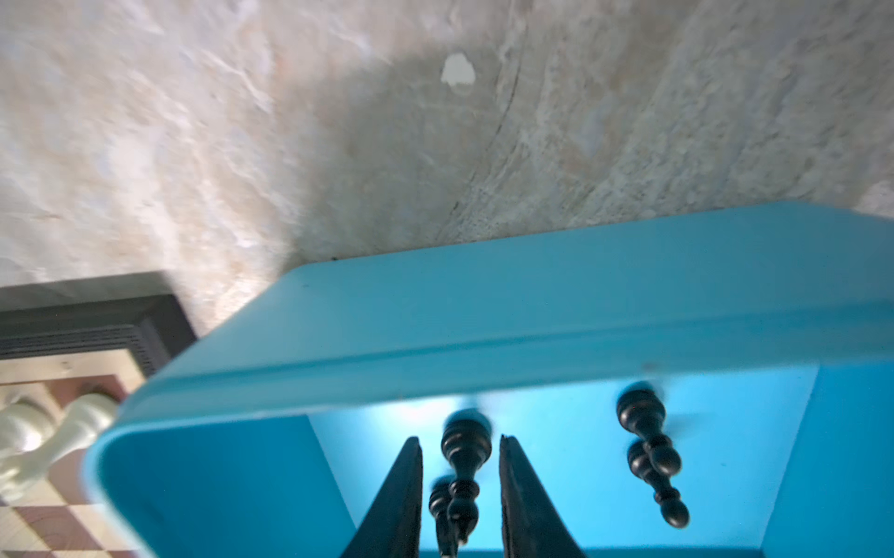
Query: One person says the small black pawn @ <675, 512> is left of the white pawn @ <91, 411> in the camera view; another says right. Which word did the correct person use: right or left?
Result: right
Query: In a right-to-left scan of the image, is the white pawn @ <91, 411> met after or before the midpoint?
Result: after
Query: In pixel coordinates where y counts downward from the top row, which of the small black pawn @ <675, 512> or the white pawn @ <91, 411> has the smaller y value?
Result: the white pawn
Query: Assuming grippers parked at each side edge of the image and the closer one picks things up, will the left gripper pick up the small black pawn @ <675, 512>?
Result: no
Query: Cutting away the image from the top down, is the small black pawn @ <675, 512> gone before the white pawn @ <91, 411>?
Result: no
